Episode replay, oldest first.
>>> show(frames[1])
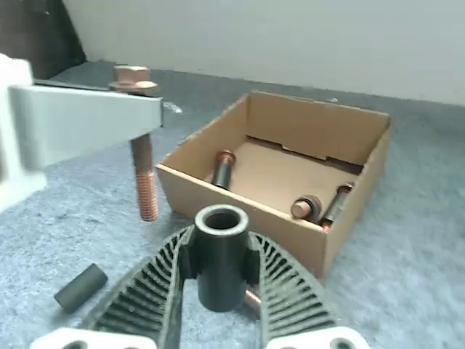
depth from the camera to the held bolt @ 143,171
The z-distance from the camera to the held bolt @ 143,171 is 6.3 in.
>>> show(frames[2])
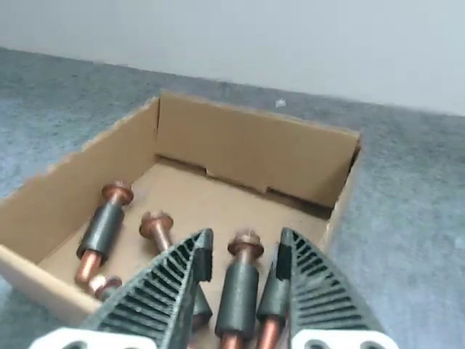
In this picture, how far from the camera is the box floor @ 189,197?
The box floor @ 189,197 sits 9.1 in from the camera.
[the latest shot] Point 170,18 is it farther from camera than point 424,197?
Yes
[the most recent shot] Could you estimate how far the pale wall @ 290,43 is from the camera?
The distance between the lens and the pale wall @ 290,43 is 12.9 in.
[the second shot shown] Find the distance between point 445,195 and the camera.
Along the camera's viewing axis, point 445,195 is 8.9 in out.
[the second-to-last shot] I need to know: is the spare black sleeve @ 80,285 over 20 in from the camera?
No
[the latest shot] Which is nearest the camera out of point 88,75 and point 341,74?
Between point 341,74 and point 88,75, the nearer to the camera turns out to be point 341,74.
